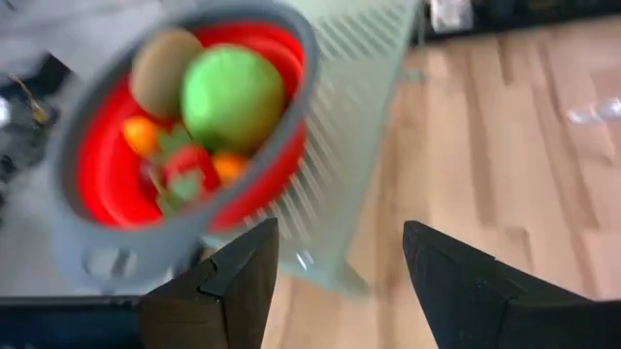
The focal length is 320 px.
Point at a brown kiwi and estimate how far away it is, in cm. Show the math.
Position in the image: (162, 59)
Opposite edges: (147, 111), (178, 28)
Size in pixels = √((178 − 147)² + (111 − 28)²) = 89 px
Real size ≈ 6.9 cm
Depth = focal length × real size / size in pixels = 320 × 6.9 / 89 = 24.8 cm
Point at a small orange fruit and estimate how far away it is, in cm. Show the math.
Position in the image: (141, 130)
Opposite edges: (141, 116), (141, 156)
Size in pixels = 156 − 116 = 40 px
Real size ≈ 3.1 cm
Depth = focal length × real size / size in pixels = 320 × 3.1 / 40 = 24.8 cm
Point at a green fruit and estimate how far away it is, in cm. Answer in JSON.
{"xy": [234, 86], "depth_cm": 20.6}
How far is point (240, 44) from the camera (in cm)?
25.6
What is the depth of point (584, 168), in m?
0.309
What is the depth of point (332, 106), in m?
0.268
